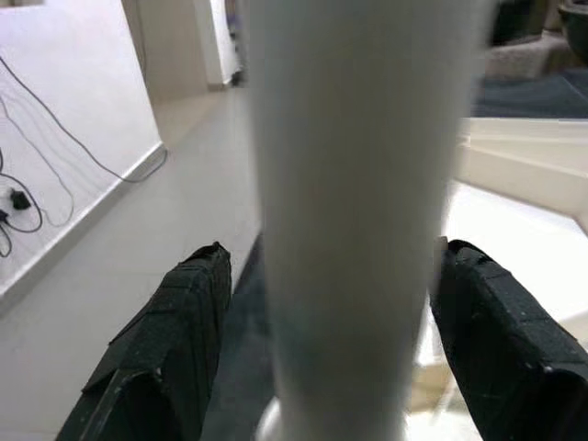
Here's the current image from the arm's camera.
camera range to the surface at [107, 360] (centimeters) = 6.4
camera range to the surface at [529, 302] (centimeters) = 6.9
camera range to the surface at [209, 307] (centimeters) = 8.4
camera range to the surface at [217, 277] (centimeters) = 9.3
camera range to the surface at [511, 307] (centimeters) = 6.7
